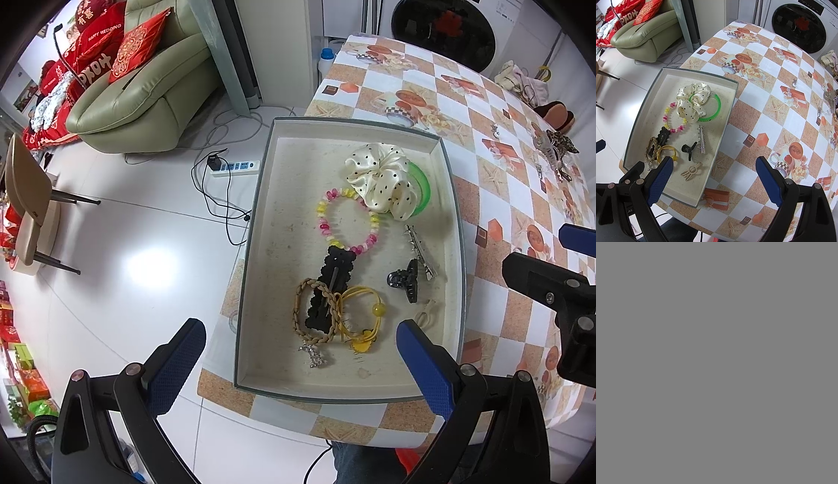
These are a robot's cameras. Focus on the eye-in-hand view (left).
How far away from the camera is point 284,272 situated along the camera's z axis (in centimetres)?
22.8

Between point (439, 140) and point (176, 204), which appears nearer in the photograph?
point (439, 140)

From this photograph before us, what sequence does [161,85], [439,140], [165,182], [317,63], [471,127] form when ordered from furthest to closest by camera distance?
[165,182] → [317,63] → [161,85] → [471,127] → [439,140]

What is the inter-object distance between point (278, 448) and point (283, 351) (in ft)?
2.624

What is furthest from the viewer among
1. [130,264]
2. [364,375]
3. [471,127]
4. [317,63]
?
[130,264]

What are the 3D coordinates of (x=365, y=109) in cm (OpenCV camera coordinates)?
(9.5, -21.3, 27.9)

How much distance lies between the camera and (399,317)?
8.24 inches

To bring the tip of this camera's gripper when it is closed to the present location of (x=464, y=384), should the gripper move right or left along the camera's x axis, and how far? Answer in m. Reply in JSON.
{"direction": "right", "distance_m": 0.056}

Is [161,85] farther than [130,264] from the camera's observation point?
No

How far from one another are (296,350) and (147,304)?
918 mm

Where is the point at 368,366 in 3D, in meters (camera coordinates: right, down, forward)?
(0.067, 0.110, 0.200)

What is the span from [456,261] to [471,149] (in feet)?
0.670

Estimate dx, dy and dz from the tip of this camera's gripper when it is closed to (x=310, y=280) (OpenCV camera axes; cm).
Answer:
(0.9, -1.0, 8.5)

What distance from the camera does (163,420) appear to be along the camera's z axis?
0.693m

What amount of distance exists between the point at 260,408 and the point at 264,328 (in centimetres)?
9.1

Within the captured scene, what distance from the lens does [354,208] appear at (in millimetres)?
238

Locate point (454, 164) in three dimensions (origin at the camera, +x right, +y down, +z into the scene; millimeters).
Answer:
(213, -124, 250)

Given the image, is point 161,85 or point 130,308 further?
point 130,308

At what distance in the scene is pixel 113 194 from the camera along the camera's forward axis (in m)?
0.983

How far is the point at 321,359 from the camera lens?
20.5 centimetres

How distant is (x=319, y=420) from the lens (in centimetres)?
19.0

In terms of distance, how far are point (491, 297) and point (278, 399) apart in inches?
10.77

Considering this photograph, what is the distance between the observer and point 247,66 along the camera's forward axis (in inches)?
29.47

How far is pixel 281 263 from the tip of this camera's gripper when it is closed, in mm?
104

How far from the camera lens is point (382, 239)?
22.8 cm

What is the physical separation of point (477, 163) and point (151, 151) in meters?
1.184

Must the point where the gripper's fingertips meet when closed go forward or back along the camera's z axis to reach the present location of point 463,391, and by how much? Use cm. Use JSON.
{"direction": "back", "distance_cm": 7.9}
